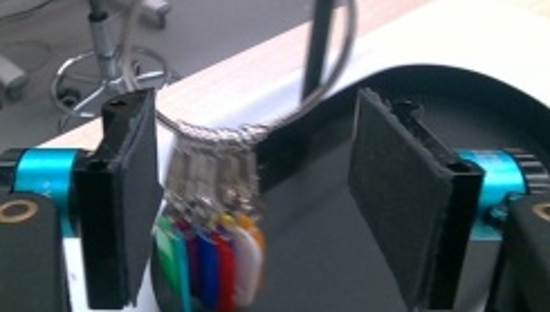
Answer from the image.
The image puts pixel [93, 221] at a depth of 77 mm.
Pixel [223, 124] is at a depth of 394 mm.
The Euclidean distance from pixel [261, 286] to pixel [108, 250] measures 207 mm.
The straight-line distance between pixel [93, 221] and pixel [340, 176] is 275 mm.
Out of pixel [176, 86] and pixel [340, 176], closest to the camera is pixel [340, 176].
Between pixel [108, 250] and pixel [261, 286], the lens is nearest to pixel [108, 250].
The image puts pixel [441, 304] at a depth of 87 mm.
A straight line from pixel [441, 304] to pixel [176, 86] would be 376 mm long.
